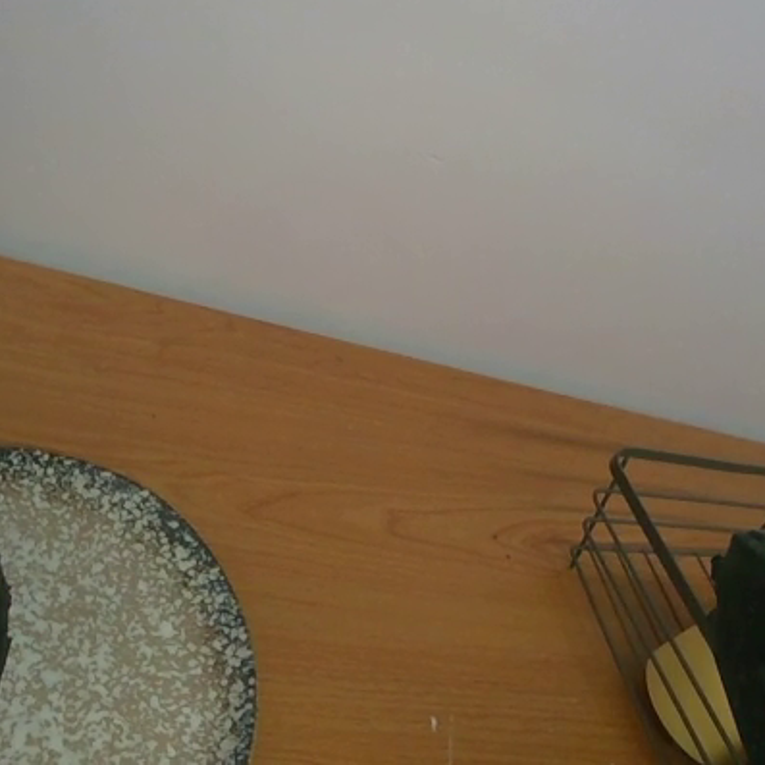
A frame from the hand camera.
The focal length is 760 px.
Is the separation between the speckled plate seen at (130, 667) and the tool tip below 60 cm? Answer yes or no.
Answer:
yes
